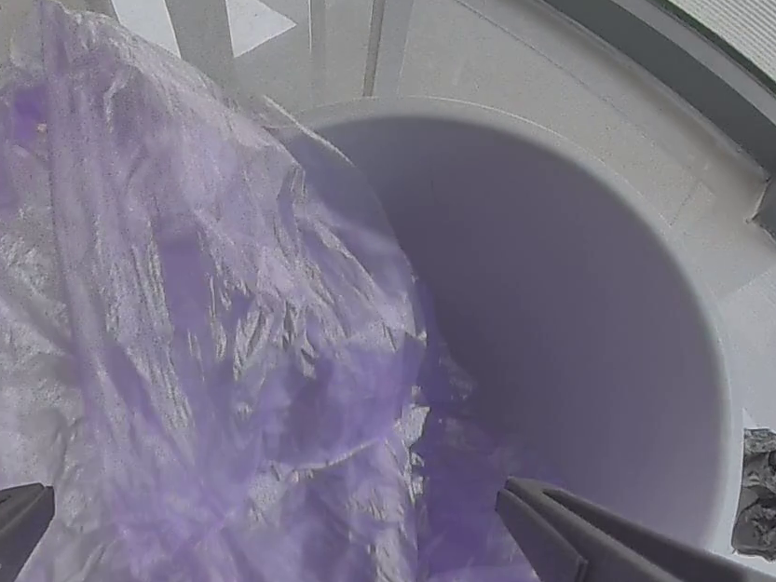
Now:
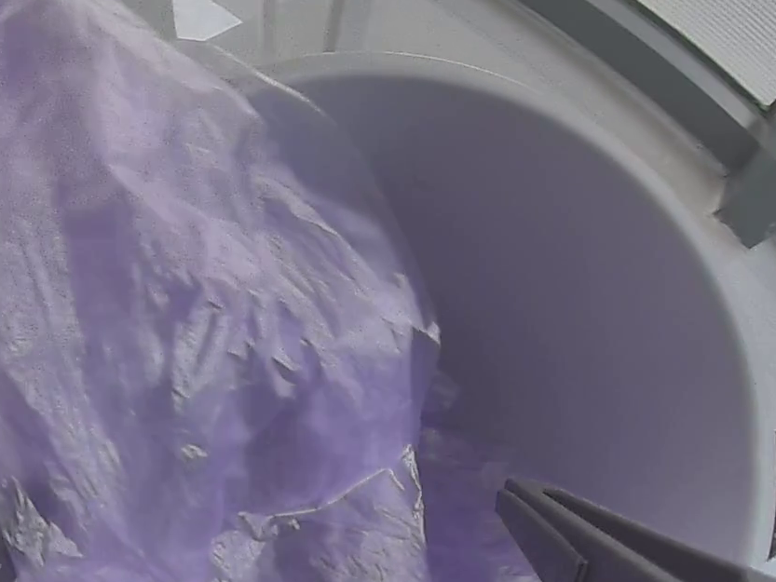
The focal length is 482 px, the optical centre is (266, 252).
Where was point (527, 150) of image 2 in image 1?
[533, 176]
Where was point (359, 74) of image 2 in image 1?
[383, 118]
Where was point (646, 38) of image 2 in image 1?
[685, 42]
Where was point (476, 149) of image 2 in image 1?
[489, 175]
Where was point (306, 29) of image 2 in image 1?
[351, 46]
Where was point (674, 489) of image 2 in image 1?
[659, 475]
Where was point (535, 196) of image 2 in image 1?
[542, 215]
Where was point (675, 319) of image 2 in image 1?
[664, 325]
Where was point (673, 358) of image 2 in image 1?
[662, 360]
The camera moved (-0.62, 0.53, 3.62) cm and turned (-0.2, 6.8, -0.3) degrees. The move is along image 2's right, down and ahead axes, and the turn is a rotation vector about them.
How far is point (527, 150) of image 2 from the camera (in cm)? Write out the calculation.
In image 1: (533, 176)
Lens distortion: too large to triangulate
Depth by eye ≈ 16.3 cm
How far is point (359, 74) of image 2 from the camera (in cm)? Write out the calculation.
In image 1: (383, 118)
Lens distortion: small
With the camera's turn undone = (383, 118) rotated by (0.2, -6.8, 0.3) degrees = (325, 120)
Shift in y = 120 − 74 = 46 px
Pixels from centre = 120 − 252 = -132 px
Depth = (focal length × move down − pixels from centre × move ahead) / shift = (482 × 0.53 − (-132) × 3.62) / 46 = (255.46 − (-477.84)) / 46 = 733.3 / 46 = 15.9 cm
